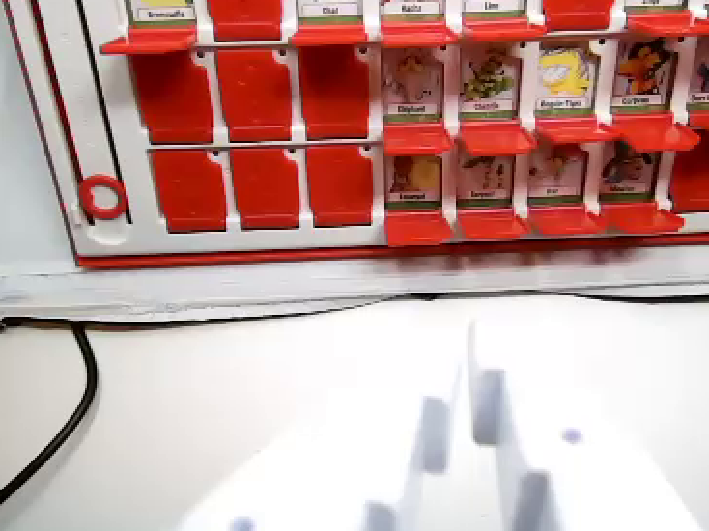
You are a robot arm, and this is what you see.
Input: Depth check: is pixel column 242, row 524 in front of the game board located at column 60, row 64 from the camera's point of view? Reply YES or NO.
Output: YES.
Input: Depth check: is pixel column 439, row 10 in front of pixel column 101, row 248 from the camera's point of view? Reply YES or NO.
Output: YES.
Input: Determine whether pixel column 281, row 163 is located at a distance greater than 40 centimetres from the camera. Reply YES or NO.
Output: NO.
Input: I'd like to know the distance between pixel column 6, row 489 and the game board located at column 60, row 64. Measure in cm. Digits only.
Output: 17.3
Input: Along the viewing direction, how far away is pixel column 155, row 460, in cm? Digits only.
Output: 28.7
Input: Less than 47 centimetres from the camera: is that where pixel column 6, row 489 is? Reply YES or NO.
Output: YES.
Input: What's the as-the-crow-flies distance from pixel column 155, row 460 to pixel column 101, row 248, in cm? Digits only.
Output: 9.5
